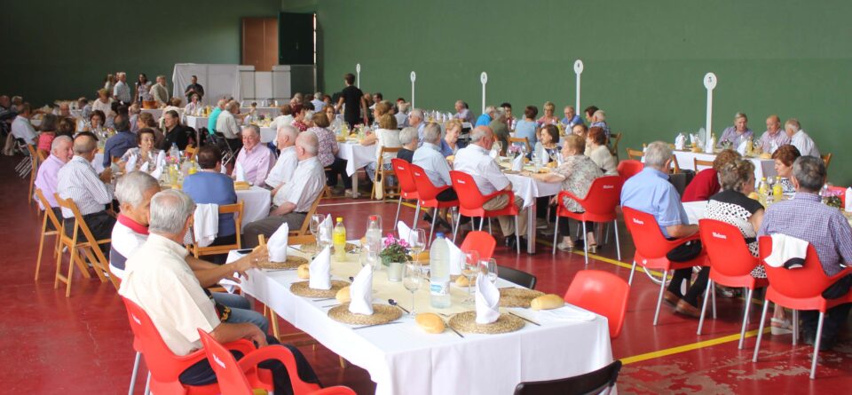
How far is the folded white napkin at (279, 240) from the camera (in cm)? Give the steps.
Edges: (284, 222), (281, 262)
Real size ≈ 20.7 cm
Size in pixels = sqrt((284 - 281)^2 + (262 - 222)^2) = 40 px
Focal length ≈ 830 px
Distance from the camera = focal length * real size / size in pixels = 830 * 20.7 / 40 = 429.5 cm
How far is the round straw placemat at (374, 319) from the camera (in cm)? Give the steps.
Edges: (327, 315), (403, 313)
Real size ≈ 30.0 cm
Size in pixels = sqrt((403 - 327)^2 + (315 - 313)^2) = 76 px
Distance from the camera = focal length * real size / size in pixels = 830 * 30.0 / 76 = 327.6 cm
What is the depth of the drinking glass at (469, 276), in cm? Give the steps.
Edges: (472, 251), (470, 295)
Real size ≈ 19.4 cm
Size in pixels = sqrt((472 - 470)^2 + (295 - 251)^2) = 44 px
Distance from the camera = focal length * real size / size in pixels = 830 * 19.4 / 44 = 366.0 cm
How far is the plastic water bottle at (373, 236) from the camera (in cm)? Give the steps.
Edges: (375, 214), (372, 252)
Real size ≈ 18.6 cm
Size in pixels = sqrt((375 - 372)^2 + (252 - 214)^2) = 38 px
Distance from the camera = focal length * real size / size in pixels = 830 * 18.6 / 38 = 406.3 cm
